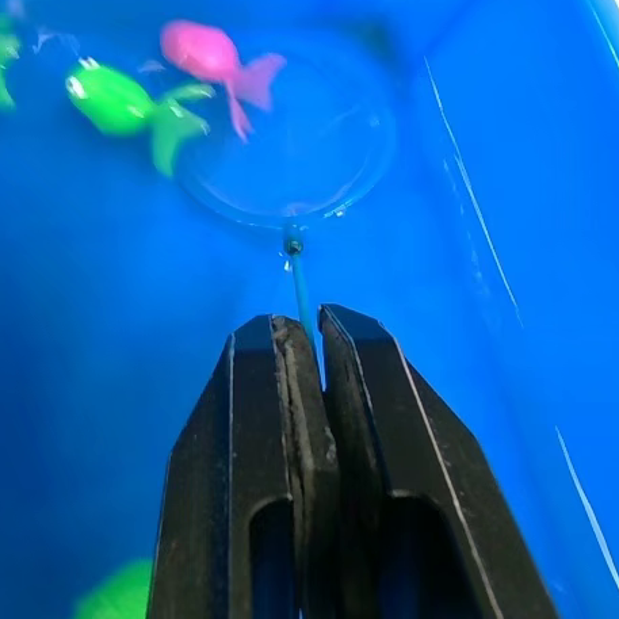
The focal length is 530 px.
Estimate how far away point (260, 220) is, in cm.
15.9
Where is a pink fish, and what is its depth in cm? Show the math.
Pixel: (198, 49)
Endpoints: (191, 22), (270, 106)
Apparent size = sqrt((270 - 191)^2 + (106 - 22)^2) = 115 px
Real size ≈ 3.5 cm
Depth = focal length * real size / apparent size = 530 * 3.5 / 115 = 16.1 cm
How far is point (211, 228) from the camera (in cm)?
15.5
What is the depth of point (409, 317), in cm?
16.4
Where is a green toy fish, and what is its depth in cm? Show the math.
Pixel: (119, 107)
Endpoints: (82, 60), (193, 135)
Apparent size = sqrt((193 - 82)^2 + (135 - 60)^2) = 134 px
Real size ≈ 3.7 cm
Depth = focal length * real size / apparent size = 530 * 3.7 / 134 = 14.6 cm
